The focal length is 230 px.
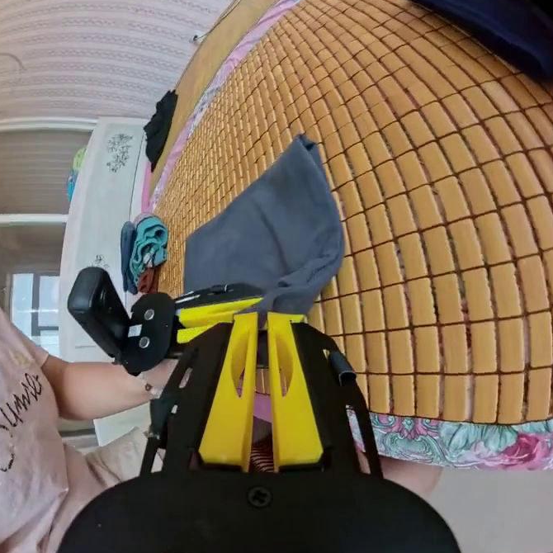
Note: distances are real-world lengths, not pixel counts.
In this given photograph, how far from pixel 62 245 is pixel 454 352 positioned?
1926mm

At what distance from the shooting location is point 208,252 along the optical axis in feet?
1.551

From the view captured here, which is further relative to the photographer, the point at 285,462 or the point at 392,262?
the point at 392,262

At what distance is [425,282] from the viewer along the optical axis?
16.7cm

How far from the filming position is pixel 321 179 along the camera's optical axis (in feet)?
0.814

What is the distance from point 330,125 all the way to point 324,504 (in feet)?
1.075

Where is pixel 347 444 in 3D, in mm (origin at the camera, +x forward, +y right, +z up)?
(54, 22, -47)

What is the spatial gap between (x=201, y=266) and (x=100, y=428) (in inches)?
58.66

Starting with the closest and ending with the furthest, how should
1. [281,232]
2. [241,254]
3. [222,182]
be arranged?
[281,232] < [241,254] < [222,182]

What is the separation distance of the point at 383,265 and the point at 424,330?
2.62 inches

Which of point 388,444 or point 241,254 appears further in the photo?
point 241,254

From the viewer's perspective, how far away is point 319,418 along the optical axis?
6.2cm

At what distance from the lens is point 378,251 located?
0.202m

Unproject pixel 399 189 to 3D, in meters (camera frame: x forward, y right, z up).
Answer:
(0.189, 0.110, 0.081)

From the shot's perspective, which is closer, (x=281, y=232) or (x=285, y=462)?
(x=285, y=462)

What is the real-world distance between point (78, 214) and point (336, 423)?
1.740 meters

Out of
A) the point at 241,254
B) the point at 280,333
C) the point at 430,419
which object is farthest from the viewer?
the point at 241,254

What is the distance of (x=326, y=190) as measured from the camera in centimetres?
24.4

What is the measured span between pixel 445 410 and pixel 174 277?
72.5cm

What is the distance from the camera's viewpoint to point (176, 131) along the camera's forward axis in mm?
966

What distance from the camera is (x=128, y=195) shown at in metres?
1.341

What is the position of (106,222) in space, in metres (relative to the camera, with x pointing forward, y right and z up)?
(1.237, -1.074, 0.389)

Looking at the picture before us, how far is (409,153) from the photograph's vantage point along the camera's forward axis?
0.180 metres
